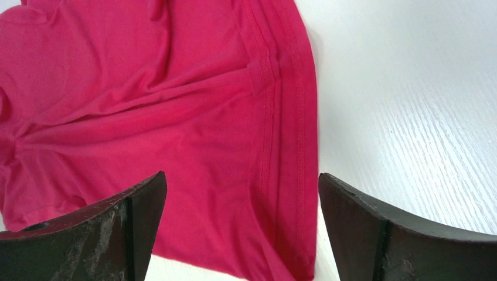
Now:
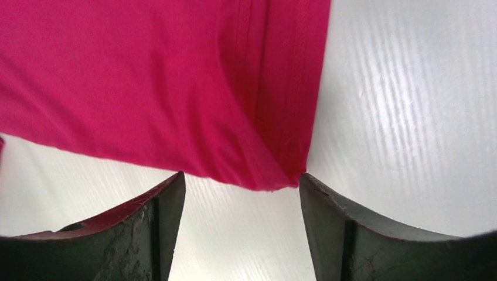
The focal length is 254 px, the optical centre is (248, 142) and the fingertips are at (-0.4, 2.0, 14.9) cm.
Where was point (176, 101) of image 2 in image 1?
[223, 222]
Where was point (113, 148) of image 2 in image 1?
[178, 252]
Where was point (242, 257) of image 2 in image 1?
out of view
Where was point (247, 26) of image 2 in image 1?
[267, 178]
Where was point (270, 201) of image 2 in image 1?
out of view
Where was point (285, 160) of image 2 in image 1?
[295, 270]
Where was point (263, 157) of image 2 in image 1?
[281, 267]
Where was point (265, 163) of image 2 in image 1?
[283, 272]
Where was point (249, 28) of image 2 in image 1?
[268, 179]
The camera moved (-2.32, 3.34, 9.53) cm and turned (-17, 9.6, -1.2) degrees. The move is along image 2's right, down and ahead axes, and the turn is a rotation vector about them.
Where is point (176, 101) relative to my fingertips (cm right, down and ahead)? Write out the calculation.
Match in image 1: (223, 222)
Lens distortion: small
Corrected for the turn = (223, 222) rotated by (17, -9.6, 1.2) degrees = (180, 144)
Disparity in y = 144 - 101 = 43 px
Pixels from centre = 144 - 142 = 2 px
Depth = (focal length × move down - pixels from centre × move ahead) / disparity = (254 × 3.34 - 2 × 9.53) / 43 = (848.36 - 19.06) / 43 = 829.3 / 43 = 19.3 cm
Right of the camera = (x - centre x) × depth / focal length = (176 - 248) × 19.3 / 254 = -5.5 cm
Down from the camera = (y - centre y) × depth / focal length = (101 - 142) × 19.3 / 254 = -3.1 cm
From the fingertips = (right, down, depth) - fingertips = (-5.5, -3.1, 19.3) - (-0.4, 2.0, 14.9) = (-5.1, -5.1, 4.4) cm
Between the fingers? no
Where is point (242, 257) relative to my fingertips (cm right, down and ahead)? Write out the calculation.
Match in image 1: out of view, so can't triangulate
Estimated depth ≈ 22.0 cm
Right of the camera ≈ -0.6 cm
Down from the camera ≈ 10.1 cm
From the fingertips = (right, down, depth) - fingertips = (-0.6, 10.1, 22.0) - (-0.4, 2.0, 14.9) = (-0.2, 8.1, 7.1) cm
Between the fingers? no
